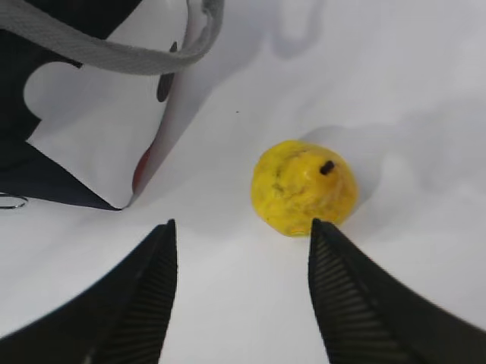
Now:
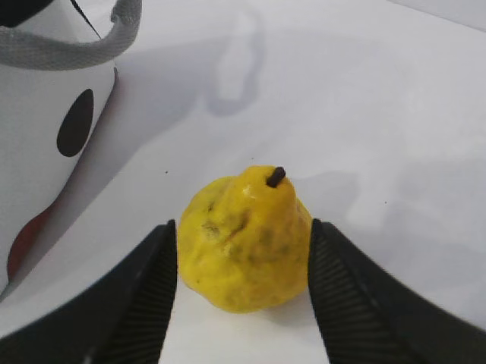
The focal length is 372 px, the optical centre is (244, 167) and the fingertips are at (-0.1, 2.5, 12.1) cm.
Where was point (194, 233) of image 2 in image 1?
[265, 188]
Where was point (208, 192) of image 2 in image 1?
[275, 157]
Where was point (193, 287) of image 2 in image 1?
[265, 221]
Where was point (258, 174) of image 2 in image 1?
[315, 164]
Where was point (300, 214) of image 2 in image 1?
[342, 183]
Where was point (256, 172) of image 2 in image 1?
[314, 162]
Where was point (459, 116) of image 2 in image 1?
out of view
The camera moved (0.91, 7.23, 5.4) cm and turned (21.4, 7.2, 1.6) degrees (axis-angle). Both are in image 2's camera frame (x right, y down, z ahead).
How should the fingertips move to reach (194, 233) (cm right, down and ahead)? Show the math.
Same point in image 1: (265, 188)
Lens distortion: small
With the camera's turn undone = (265, 188) rotated by (-21.4, -7.2, -1.6) degrees = (220, 338)
Shift in y = 338 - 233 = 105 px
Pixels from centre = 338 - 167 = 171 px
Depth = (focal length × move down - pixels from centre × move ahead) / shift = (372 × 7.23 - 171 × 5.4) / 105 = (2689.56 - 923.4) / 105 = 1766.16 / 105 = 16.8 cm
Right of the camera = (x - centre x) × depth / focal length = (194 - 244) × 16.8 / 372 = -2.3 cm
Down from the camera = (y - centre y) × depth / focal length = (233 - 167) × 16.8 / 372 = 3.0 cm
From the fingertips = (right, down, depth) - fingertips = (-2.3, 3.0, 16.8) - (-0.1, 2.5, 12.1) = (-2.2, 0.5, 4.7) cm
Between the fingers? no
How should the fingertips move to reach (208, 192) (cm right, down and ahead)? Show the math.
Same point in image 1: (275, 157)
Lens distortion: small
With the camera's turn undone = (275, 157) rotated by (-21.4, -7.2, -1.6) degrees = (230, 301)
Shift in y = 301 - 192 = 109 px
Pixels from centre = 301 - 167 = 134 px
Depth = (focal length × move down - pixels from centre × move ahead) / shift = (372 × 7.23 - 134 × 5.4) / 109 = (2689.56 - 723.6) / 109 = 1965.96 / 109 = 18.0 cm
Right of the camera = (x - centre x) × depth / focal length = (208 - 244) × 18.0 / 372 = -1.7 cm
Down from the camera = (y - centre y) × depth / focal length = (192 - 167) × 18.0 / 372 = 1.2 cm
From the fingertips = (right, down, depth) - fingertips = (-1.7, 1.2, 18.0) - (-0.1, 2.5, 12.1) = (-1.6, -1.3, 5.9) cm
Between the fingers? no
